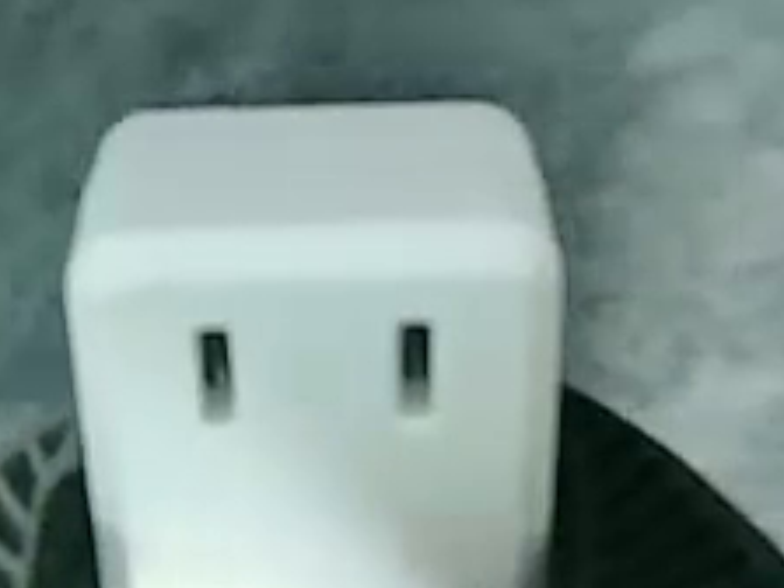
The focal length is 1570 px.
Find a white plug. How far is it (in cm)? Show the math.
Location: (313, 292)
Edges: (89, 465), (551, 465)
Apparent size = 551 - 89 = 462 px
True size ~ 3.0 cm
Distance from the camera = focal length * true size / apparent size = 1570 * 3.0 / 462 = 10.2 cm
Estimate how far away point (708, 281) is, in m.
0.12
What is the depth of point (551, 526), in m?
0.11
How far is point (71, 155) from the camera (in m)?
0.12
